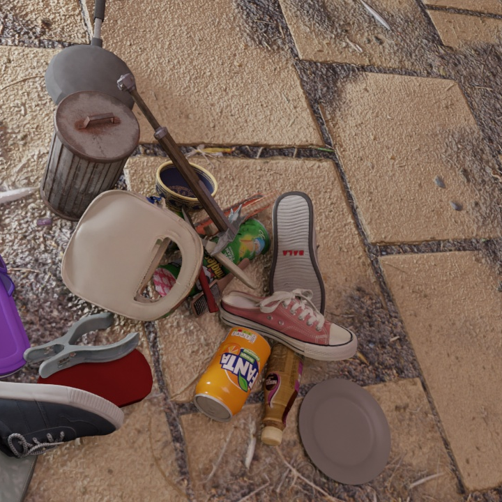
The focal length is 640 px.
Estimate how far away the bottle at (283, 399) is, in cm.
105.0
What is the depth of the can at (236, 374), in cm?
102.6
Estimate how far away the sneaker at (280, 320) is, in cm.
106.4
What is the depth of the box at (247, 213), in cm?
119.0
